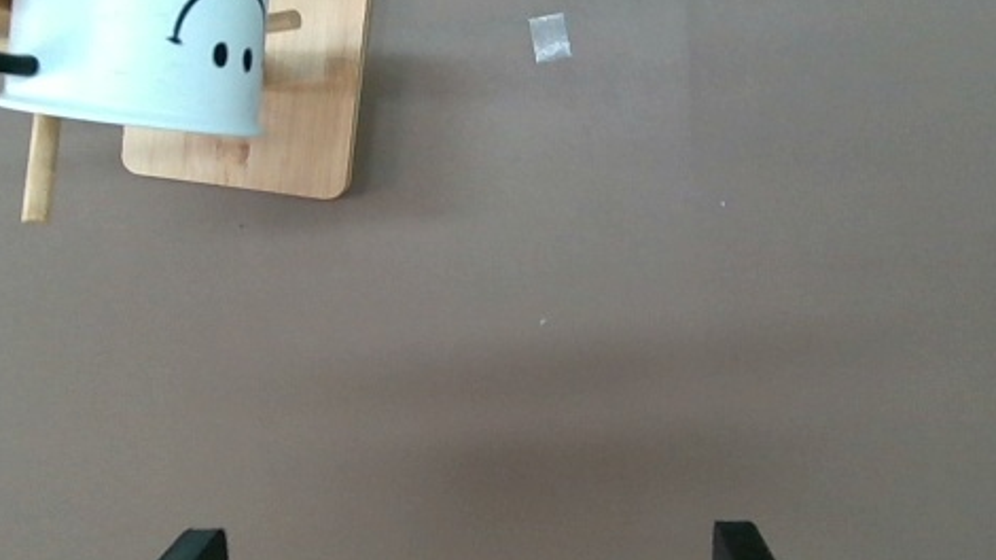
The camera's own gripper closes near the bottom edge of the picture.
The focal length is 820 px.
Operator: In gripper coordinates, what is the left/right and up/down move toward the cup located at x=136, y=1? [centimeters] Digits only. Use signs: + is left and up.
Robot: 11.8, 12.9
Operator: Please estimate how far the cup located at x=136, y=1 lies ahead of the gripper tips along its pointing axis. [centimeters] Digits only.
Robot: 11.5
